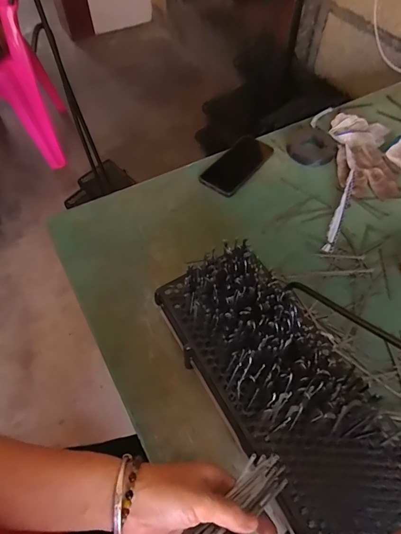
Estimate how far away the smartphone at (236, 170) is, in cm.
71.4
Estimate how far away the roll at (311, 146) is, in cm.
73.7
